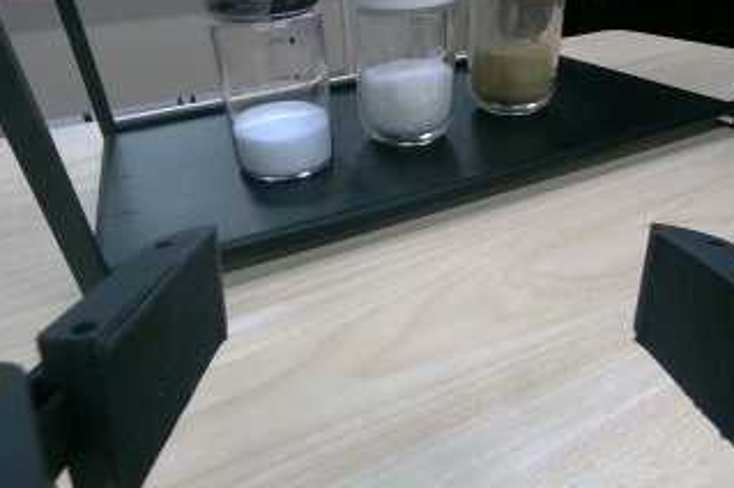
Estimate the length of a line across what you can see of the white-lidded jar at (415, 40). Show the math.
True size ≈ 5.6 cm
Opposite edges: (355, 40), (454, 40)
Size in the image = 454 - 355 = 99 px
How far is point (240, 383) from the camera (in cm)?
16.7
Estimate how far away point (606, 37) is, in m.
0.592
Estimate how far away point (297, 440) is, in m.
0.148
